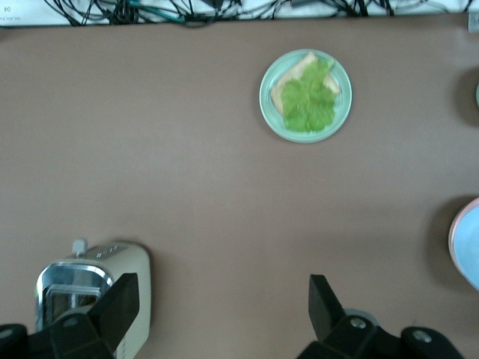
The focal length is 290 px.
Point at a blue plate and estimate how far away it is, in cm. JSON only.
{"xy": [275, 120], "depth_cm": 64.3}
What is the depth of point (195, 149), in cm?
67.0
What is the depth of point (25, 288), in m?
0.706
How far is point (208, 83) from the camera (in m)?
0.666
